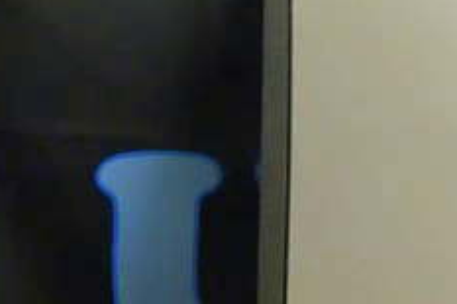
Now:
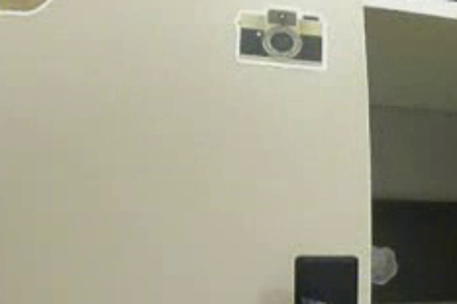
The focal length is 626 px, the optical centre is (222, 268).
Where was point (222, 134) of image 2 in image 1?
out of view
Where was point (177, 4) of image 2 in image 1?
out of view
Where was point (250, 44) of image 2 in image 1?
out of view
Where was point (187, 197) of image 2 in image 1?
out of view
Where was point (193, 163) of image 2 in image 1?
out of view
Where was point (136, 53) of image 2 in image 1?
out of view
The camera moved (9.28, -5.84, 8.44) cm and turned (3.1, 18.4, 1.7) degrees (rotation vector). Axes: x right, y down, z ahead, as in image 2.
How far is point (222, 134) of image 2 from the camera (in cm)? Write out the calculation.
In image 1: out of view, so can't triangulate
Depth ~ 30.9 cm
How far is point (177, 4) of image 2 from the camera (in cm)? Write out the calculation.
In image 1: out of view, so can't triangulate
Depth ~ 30.4 cm
